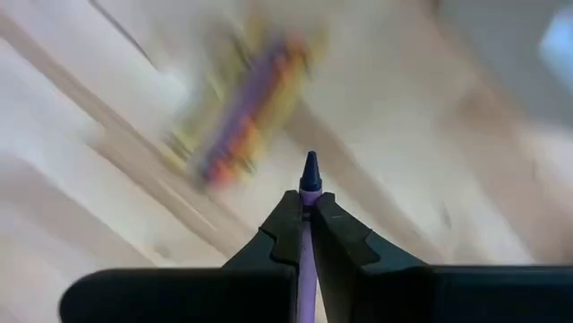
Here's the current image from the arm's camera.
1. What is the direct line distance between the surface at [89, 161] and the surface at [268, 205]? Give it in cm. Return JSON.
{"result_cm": 10.2}
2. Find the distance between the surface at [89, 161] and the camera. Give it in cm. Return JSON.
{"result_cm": 16.0}
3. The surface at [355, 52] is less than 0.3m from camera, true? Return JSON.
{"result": true}
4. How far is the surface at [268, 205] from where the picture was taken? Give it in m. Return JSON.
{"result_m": 0.173}
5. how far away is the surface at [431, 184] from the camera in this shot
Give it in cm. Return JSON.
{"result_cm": 17.7}
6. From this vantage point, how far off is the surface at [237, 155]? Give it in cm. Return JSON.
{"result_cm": 15.8}
